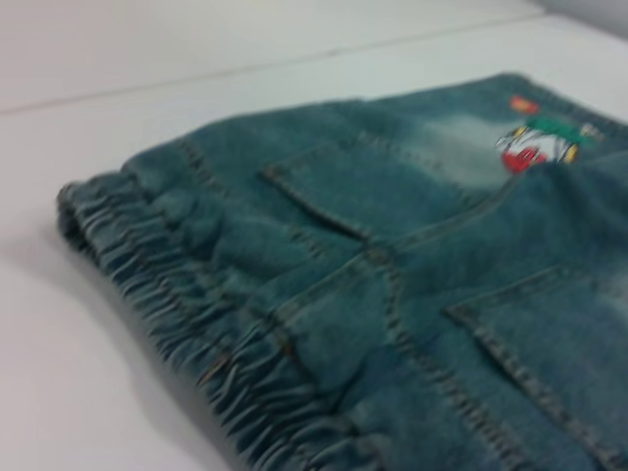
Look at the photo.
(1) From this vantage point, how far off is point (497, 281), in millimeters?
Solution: 347
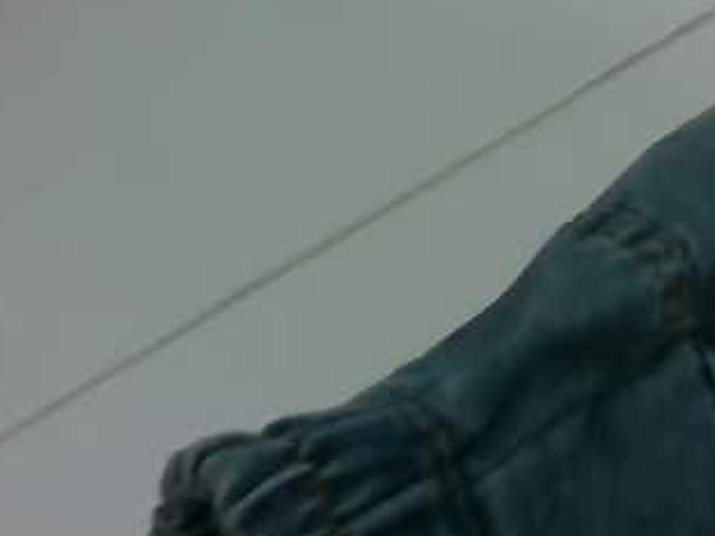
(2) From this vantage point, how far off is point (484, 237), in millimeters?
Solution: 387
